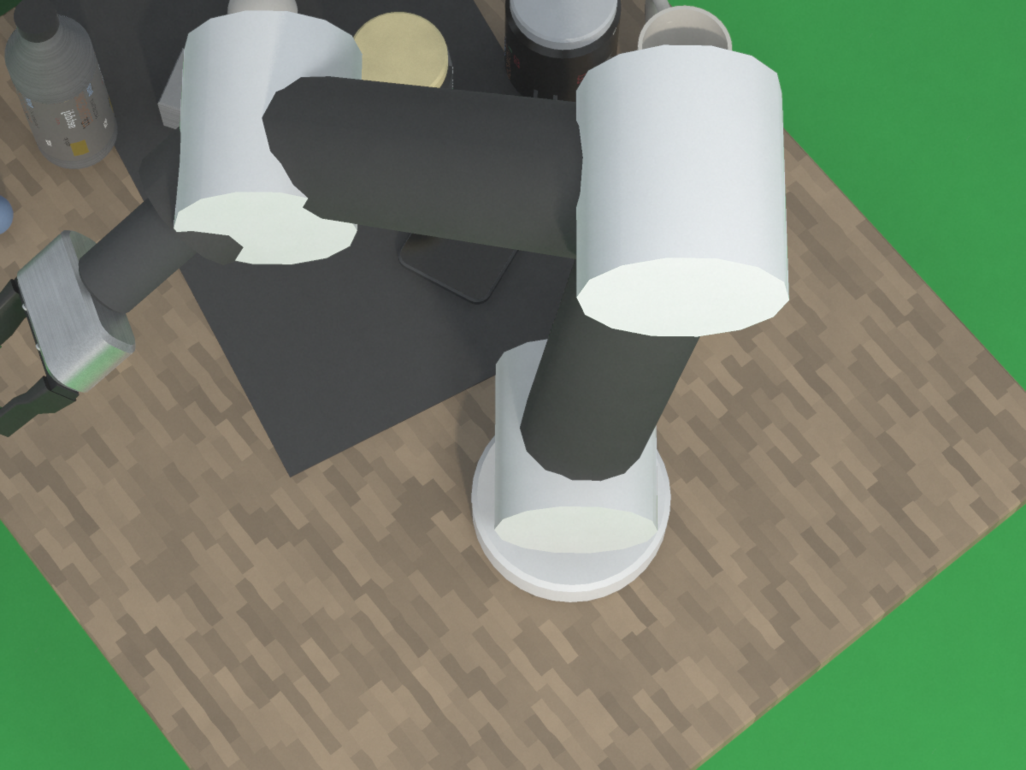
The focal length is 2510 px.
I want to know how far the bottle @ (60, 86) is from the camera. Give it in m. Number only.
1.80
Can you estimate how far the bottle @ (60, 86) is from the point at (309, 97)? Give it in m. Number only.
0.40
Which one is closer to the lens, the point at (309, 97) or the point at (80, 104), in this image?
point at (309, 97)
